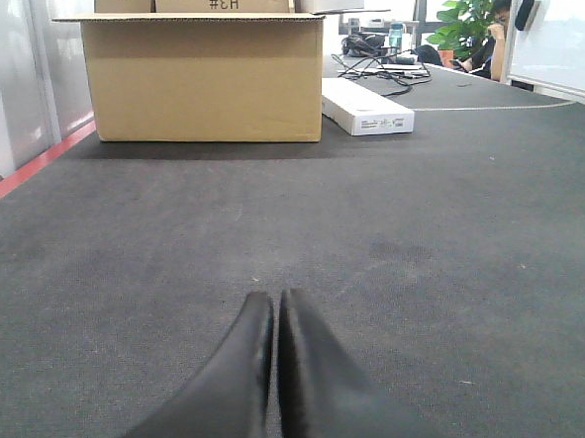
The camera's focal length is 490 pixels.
How far away from the viewer does the point at (582, 229) sit (inches)? Round it.
about 24 inches
The point at (186, 281) and the point at (78, 272): distance (inches)? Round it.
about 5 inches
I'm checking: the point at (516, 256) further than 17 inches from the camera?
yes
How far away from the viewer does the point at (204, 301) sit (inches)? Round it.
about 18 inches
Which is farther from the spot the photo was taken from, the point at (78, 272) or the point at (163, 30)?
the point at (163, 30)
Is the point at (465, 136) further back in the scene than the point at (186, 281)?
yes
how far between the point at (582, 229) and the point at (204, 301)
(Unit: inches) Round it.
about 18 inches
Compute the norm of the vector from the point at (163, 30) to the point at (516, 256). (Unit: inches) Round it.
about 28 inches
